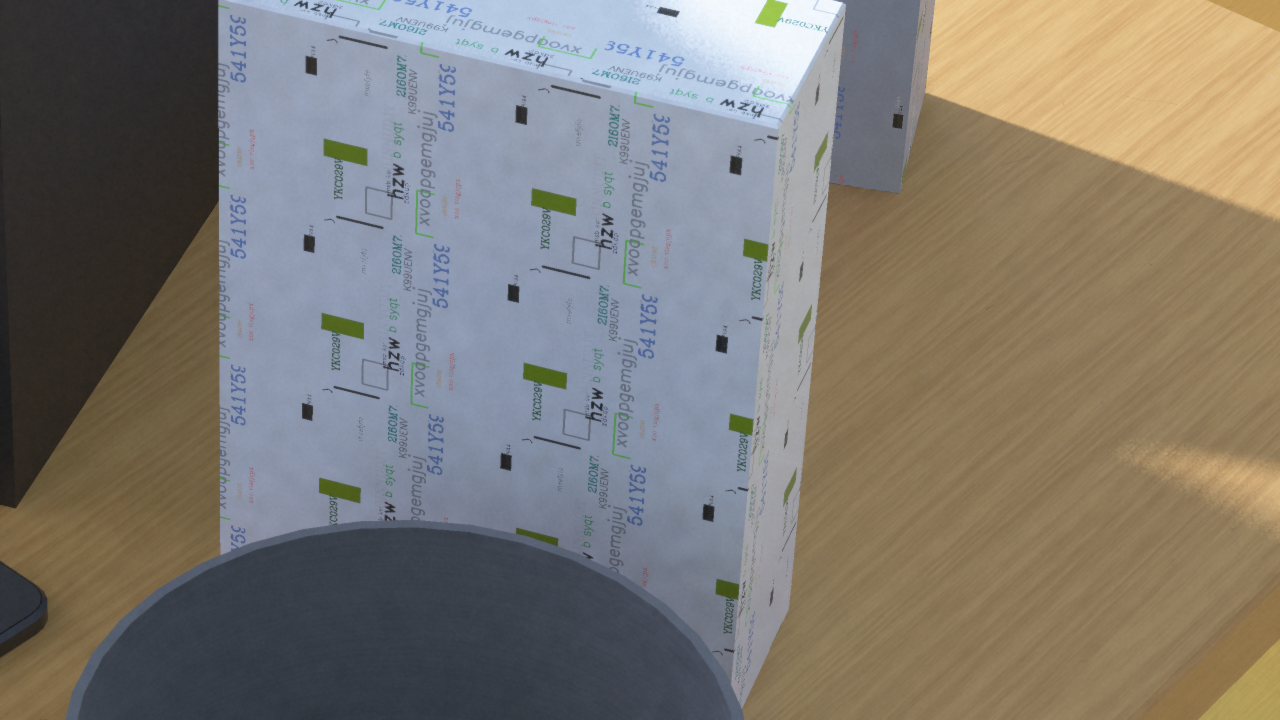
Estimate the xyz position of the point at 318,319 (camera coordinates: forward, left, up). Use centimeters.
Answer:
(128.4, 8.6, 1.1)

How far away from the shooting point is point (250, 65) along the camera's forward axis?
1.240 metres

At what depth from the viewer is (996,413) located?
1450 mm

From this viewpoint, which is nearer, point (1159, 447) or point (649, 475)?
point (649, 475)

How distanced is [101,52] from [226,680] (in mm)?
213

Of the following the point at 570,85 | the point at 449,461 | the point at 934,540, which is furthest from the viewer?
the point at 934,540

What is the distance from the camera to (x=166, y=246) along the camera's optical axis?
1.473 metres

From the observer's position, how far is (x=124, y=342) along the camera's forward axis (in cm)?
145.4

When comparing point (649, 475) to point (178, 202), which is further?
point (178, 202)

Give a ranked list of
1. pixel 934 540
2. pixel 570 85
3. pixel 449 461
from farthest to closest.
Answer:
pixel 934 540, pixel 449 461, pixel 570 85

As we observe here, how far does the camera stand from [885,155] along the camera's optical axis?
1527 millimetres

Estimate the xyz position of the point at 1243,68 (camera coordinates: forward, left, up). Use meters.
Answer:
(1.602, -0.202, 0.098)

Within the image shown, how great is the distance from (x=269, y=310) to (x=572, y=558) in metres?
0.115

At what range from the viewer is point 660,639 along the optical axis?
1.231 meters

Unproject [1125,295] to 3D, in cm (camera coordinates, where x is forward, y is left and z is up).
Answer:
(150.0, -15.2, 2.0)

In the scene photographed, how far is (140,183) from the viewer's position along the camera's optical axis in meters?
1.434

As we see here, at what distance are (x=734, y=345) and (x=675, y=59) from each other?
7.9cm

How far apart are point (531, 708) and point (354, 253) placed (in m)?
0.130

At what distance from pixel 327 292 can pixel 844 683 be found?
0.633 feet

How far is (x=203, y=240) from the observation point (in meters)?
1.497

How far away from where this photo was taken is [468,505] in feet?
4.286

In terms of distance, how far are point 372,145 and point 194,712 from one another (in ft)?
0.512

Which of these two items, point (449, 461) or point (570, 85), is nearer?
point (570, 85)
